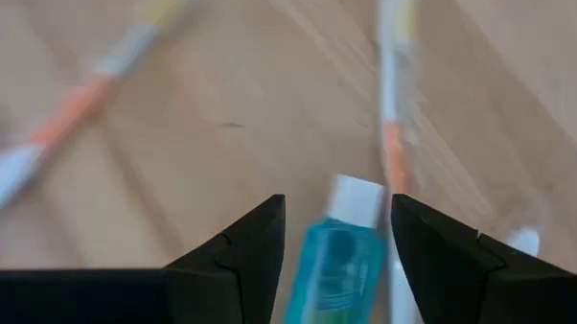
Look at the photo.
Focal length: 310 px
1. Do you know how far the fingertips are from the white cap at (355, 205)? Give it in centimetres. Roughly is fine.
About 3 cm.
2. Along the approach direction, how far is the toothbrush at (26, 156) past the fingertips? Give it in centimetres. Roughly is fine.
About 6 cm.
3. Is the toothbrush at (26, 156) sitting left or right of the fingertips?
Left.
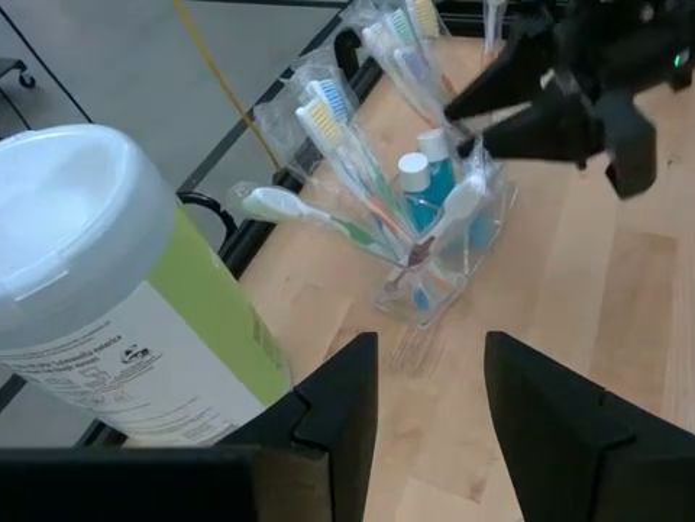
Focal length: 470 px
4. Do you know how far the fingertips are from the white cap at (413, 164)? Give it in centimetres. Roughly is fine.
About 25 cm.
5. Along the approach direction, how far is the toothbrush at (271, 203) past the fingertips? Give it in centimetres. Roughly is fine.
About 16 cm.
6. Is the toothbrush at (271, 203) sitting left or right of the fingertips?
Left.
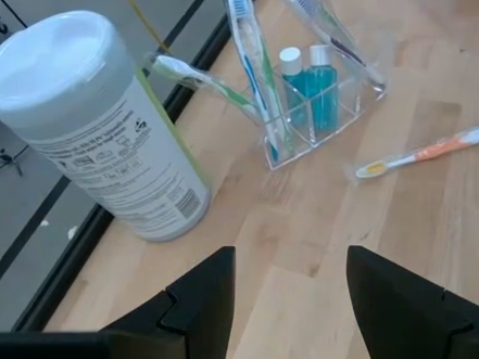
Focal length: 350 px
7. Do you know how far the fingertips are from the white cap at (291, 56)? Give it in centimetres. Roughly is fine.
About 31 cm.
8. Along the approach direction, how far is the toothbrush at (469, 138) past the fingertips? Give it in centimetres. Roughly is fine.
About 28 cm.
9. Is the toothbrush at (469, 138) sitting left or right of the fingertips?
Right.
